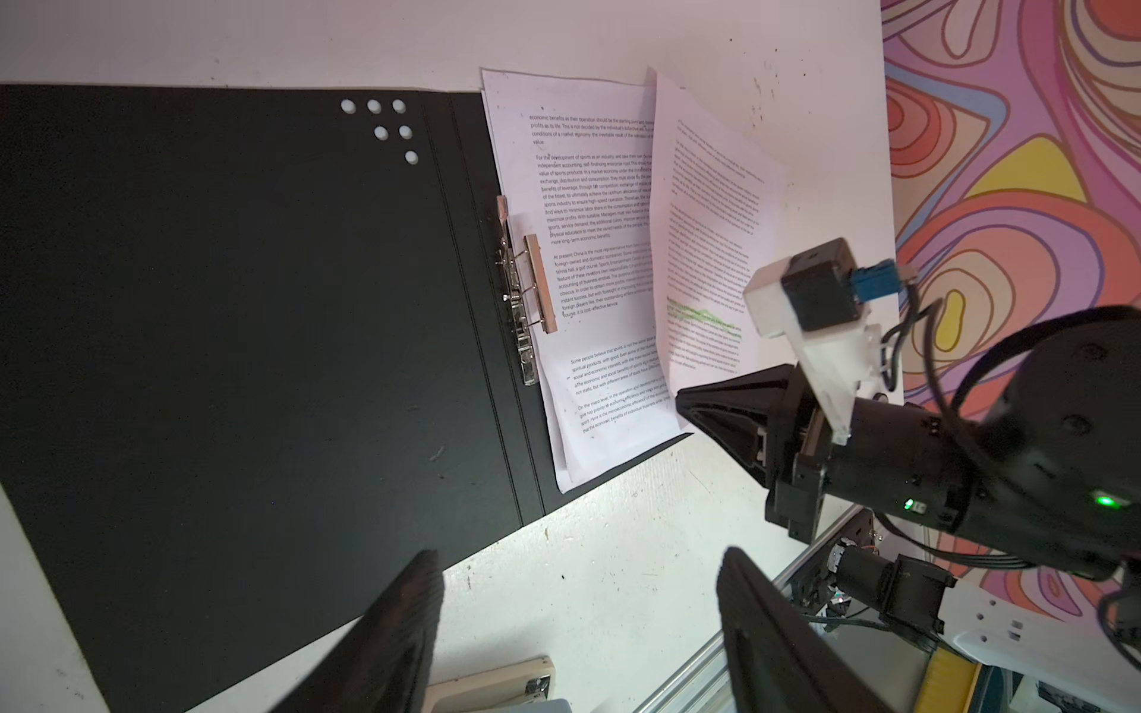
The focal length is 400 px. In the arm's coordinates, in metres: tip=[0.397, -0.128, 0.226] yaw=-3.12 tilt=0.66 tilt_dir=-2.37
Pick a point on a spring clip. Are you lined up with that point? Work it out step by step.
Spring clip: at (525, 290)
Going straight down, the gripper lands at: (416, 420)
Offset right in the picture ~ 0.076 m
Offset up in the picture ~ 0.086 m
Picture right, in the arm's axes = (cos(yaw), sin(yaw)) = (cos(-3.12), sin(-3.12)) = (-1.000, -0.022)
Picture up, in the arm's axes = (-sin(yaw), cos(yaw)) = (0.022, -1.000)
Move = offset right * picture right + offset up * picture up = 0.076 * (-1.000, -0.022) + 0.086 * (0.022, -1.000) = (-0.074, -0.088) m
Goal = tip + move = (0.397, -0.128) + (-0.074, -0.088) = (0.323, -0.216) m
Length of the move = sqrt((-0.074)**2 + (-0.088)**2) = 0.115 m
Lined up (within 0.02 m)? 0.115 >= 0.02, so no
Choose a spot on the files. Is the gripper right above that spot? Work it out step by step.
Files: at (580, 246)
Going straight down, the gripper lands at: (416, 420)
Offset right in the picture ~ 0.132 m
Offset up in the picture ~ 0.124 m
Picture right, in the arm's axes = (cos(yaw), sin(yaw)) = (cos(-3.12), sin(-3.12)) = (-1.000, -0.022)
Picture up, in the arm's axes = (-sin(yaw), cos(yaw)) = (0.022, -1.000)
Move = offset right * picture right + offset up * picture up = 0.132 * (-1.000, -0.022) + 0.124 * (0.022, -1.000) = (-0.129, -0.127) m
Goal = tip + move = (0.397, -0.128) + (-0.129, -0.127) = (0.268, -0.255) m
Length of the move = sqrt((-0.129)**2 + (-0.127)**2) = 0.181 m
Lined up (within 0.02 m)? 0.181 >= 0.02, so no
